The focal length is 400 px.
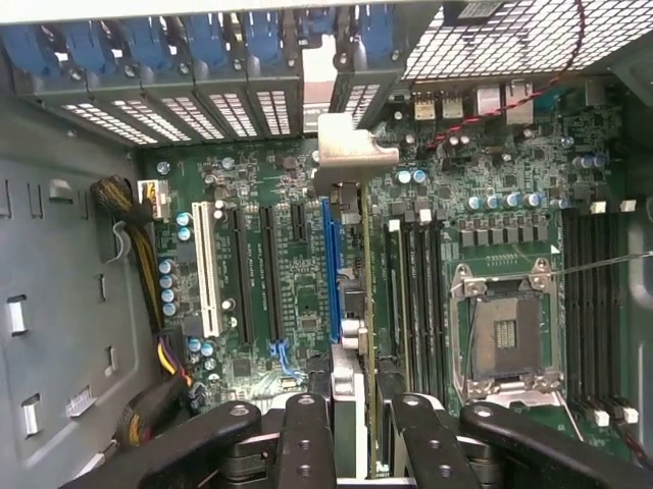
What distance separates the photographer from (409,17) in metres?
0.143

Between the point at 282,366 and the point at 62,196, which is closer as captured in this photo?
the point at 62,196

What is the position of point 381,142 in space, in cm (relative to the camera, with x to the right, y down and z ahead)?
(3.7, -7.1, 26.5)

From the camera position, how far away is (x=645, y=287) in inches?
10.62

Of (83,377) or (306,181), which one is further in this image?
(306,181)

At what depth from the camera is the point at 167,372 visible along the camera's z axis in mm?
232

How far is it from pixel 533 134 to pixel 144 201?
0.248 metres

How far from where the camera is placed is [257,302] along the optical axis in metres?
0.266

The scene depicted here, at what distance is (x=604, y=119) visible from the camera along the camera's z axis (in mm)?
272

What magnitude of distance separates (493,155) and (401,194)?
0.068 meters

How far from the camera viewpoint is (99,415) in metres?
0.192

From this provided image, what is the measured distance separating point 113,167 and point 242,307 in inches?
4.46

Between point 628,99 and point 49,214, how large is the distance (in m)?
0.346

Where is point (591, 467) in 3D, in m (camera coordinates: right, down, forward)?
(0.052, 0.043, 0.078)

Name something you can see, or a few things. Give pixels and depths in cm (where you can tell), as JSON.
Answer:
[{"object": "gpu", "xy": [350, 306]}, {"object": "empty CPU socket", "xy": [507, 331], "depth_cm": 27.5}]

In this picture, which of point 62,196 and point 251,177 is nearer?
point 62,196

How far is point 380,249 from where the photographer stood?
26.8 cm

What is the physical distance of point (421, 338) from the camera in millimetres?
271
